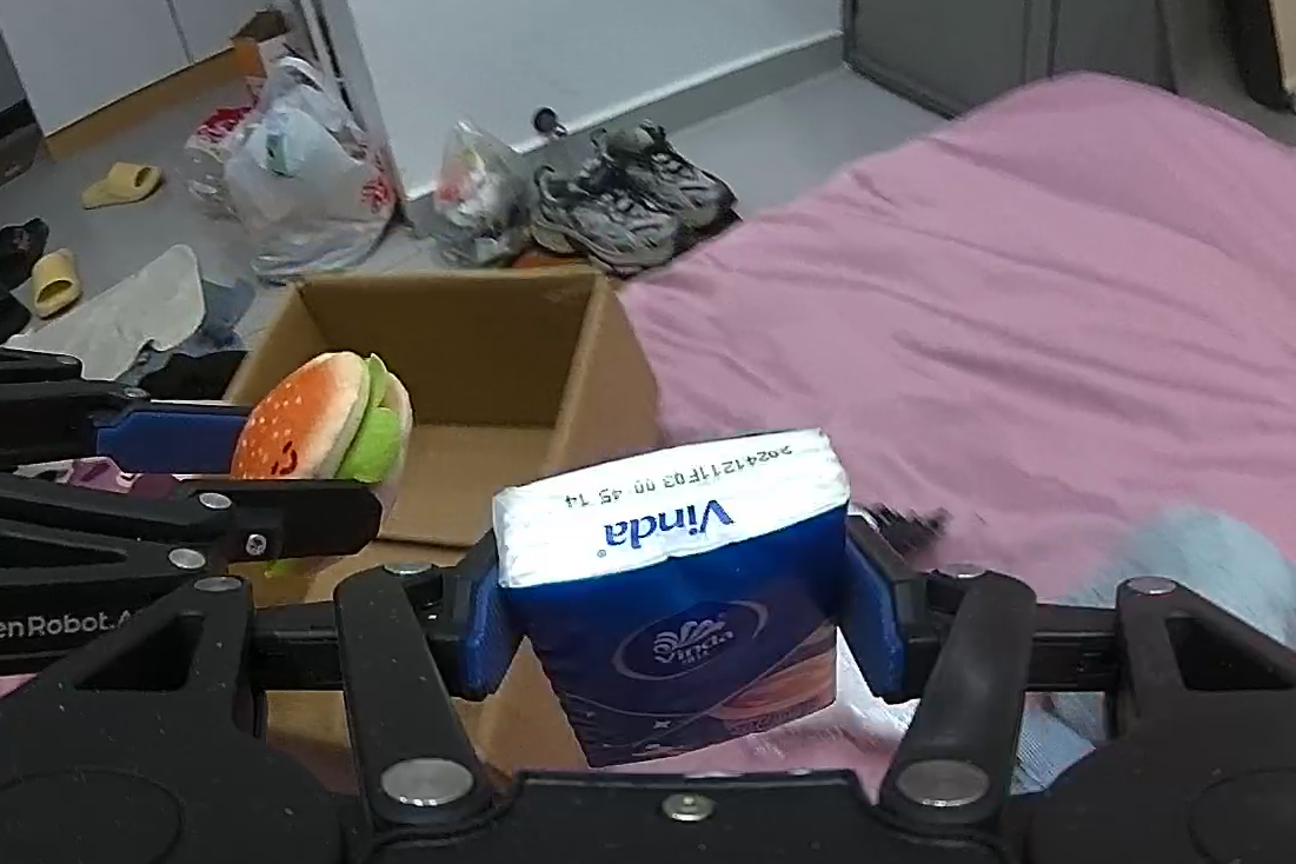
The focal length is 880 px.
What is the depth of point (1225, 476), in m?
0.33
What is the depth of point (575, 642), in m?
0.11
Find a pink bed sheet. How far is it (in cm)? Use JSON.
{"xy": [1084, 310], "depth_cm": 42.5}
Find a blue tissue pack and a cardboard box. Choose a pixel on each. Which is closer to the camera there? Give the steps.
Blue tissue pack: at (672, 585), depth ≈ 11.0 cm
Cardboard box: at (529, 378), depth ≈ 38.4 cm
Comparison: 11.0 < 38.4
Closer: blue tissue pack
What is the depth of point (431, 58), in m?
1.26
